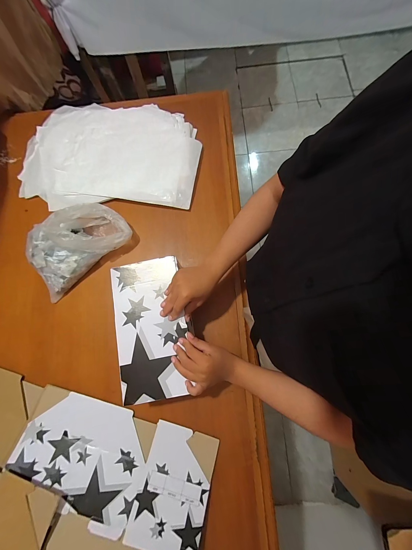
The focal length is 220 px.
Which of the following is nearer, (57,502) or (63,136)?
(57,502)

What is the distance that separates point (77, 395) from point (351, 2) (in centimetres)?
158.4

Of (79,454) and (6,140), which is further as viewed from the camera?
(6,140)

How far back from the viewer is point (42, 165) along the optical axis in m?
0.637

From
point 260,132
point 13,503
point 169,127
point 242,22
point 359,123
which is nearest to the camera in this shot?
point 359,123

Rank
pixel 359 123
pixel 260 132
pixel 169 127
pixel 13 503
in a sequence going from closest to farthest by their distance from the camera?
pixel 359 123 < pixel 13 503 < pixel 169 127 < pixel 260 132

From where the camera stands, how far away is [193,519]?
43.6 centimetres

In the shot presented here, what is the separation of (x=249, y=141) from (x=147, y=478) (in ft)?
6.059

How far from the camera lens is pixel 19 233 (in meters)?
0.640

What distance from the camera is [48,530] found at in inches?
16.23

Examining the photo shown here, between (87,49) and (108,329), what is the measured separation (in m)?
1.021

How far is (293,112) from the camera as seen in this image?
1.644m

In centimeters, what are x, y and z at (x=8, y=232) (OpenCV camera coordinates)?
(-57.7, -12.3, 64.2)

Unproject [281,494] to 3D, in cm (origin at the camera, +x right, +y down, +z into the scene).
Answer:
(37.6, 108.6, 109.0)

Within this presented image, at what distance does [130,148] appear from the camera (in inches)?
25.83

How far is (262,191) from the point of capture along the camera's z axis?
1.328ft

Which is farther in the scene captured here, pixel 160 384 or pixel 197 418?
pixel 197 418

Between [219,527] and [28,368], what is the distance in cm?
55.9

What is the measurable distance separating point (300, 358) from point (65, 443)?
53.5 centimetres

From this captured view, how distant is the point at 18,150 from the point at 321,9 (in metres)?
1.197

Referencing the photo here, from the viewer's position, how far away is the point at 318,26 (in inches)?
34.51

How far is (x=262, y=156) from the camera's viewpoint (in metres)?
1.545

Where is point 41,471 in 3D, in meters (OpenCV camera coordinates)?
(-0.341, 0.405, 0.453)
